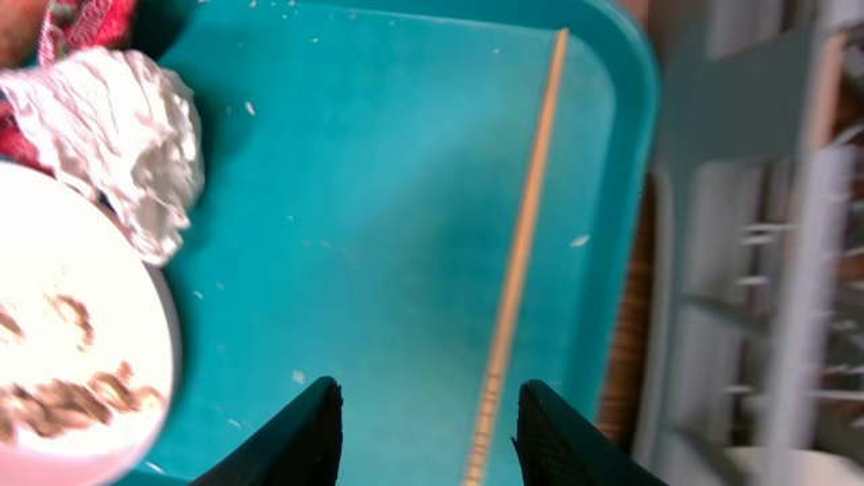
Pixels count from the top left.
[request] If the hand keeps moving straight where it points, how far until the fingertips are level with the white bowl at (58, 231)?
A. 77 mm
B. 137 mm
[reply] B
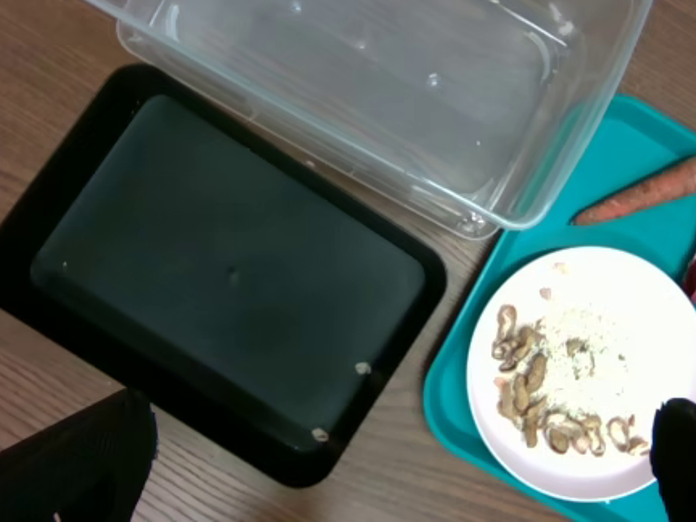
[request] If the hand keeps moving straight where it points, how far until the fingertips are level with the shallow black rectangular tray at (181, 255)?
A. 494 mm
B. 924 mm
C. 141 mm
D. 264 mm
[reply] D
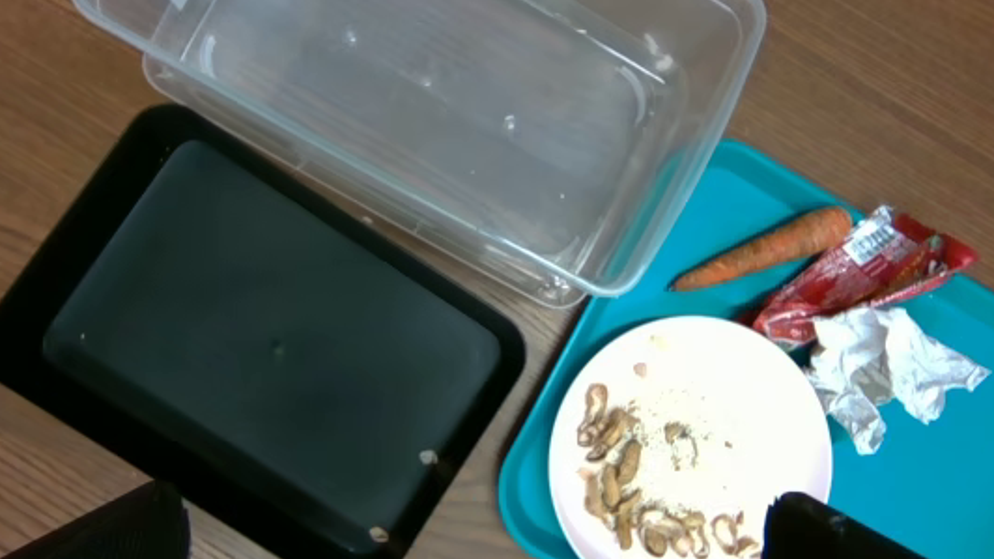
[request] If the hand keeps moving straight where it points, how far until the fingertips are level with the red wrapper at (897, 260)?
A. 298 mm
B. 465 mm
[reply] A
